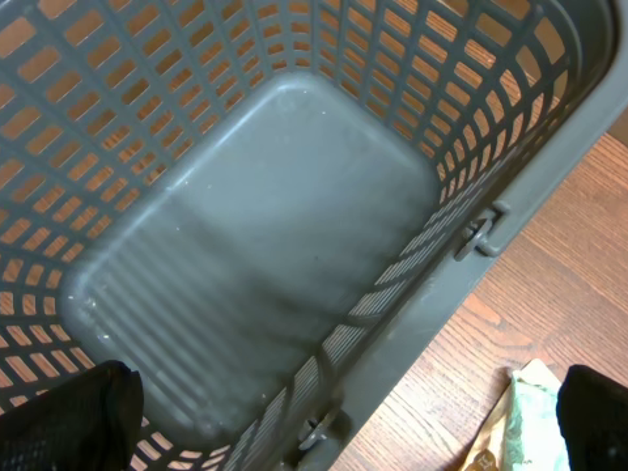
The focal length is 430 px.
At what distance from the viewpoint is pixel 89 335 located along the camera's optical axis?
42.1 cm

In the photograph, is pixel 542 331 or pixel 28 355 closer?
pixel 28 355

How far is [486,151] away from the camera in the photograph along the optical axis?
1.181ft

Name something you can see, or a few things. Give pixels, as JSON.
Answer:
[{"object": "grey basket", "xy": [548, 119]}]

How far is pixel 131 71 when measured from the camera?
1.060 ft

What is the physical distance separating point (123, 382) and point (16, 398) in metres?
0.257

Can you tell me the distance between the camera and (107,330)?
42.5 cm

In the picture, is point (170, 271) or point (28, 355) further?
point (170, 271)

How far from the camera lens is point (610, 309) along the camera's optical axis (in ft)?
1.392

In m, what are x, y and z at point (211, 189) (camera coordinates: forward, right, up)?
(0.456, -0.107, 0.049)

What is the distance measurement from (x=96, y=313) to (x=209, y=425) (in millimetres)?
157

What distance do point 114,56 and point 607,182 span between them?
19.74 inches

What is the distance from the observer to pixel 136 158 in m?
0.398

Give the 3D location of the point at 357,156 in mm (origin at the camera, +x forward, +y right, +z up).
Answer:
(458, 48, 86)

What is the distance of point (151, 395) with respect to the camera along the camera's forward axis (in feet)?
1.334

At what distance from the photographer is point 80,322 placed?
0.424m

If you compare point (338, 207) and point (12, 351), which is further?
point (338, 207)
